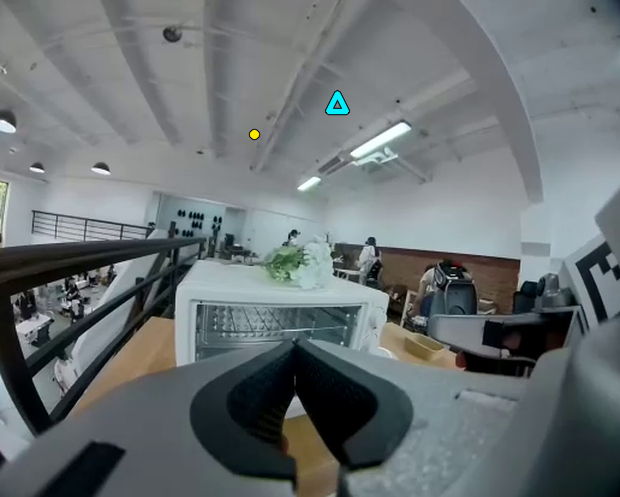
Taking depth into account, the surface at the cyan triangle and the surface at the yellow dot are 2.26 metres apart.
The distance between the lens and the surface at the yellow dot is 3.81 metres.
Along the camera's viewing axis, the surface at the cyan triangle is 2.48 metres out.
